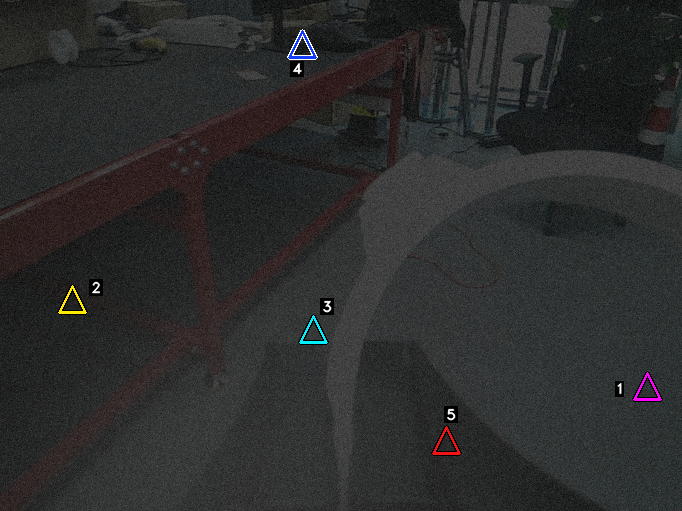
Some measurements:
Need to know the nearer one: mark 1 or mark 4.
Mark 1
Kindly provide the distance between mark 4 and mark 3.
1.06 meters
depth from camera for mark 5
0.08 meters
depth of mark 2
1.83 meters
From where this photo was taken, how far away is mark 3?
1.76 meters
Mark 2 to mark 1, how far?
1.85 meters
